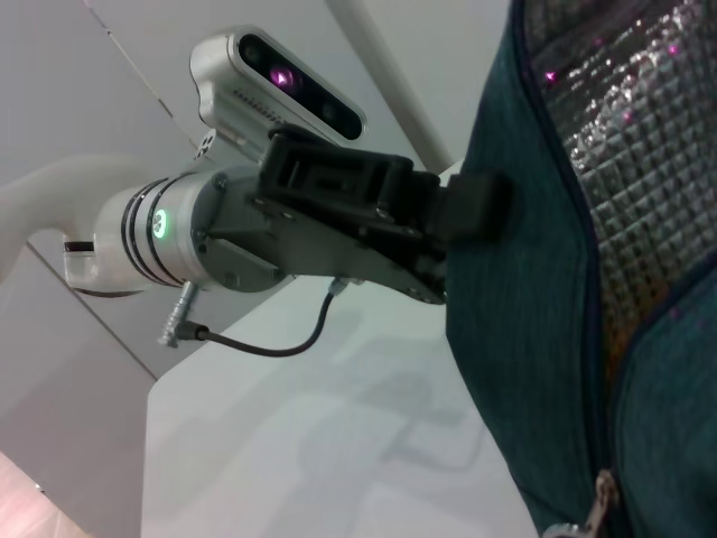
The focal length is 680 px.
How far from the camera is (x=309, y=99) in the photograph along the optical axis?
0.961 ft

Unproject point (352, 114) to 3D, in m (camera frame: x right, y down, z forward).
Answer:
(-0.006, -0.071, 0.308)

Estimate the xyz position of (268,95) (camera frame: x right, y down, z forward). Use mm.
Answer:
(-40, -72, 282)

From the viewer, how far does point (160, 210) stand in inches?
10.24

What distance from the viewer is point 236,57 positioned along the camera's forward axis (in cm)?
27.0

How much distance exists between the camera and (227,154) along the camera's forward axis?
0.29 meters

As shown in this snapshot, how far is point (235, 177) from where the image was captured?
0.23m

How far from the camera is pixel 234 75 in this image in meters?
0.27

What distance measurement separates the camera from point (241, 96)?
28.2 cm

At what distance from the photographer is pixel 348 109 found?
307 mm

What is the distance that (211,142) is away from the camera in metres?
0.29

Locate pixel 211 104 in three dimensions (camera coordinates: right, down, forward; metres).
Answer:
(-0.064, -0.069, 0.283)
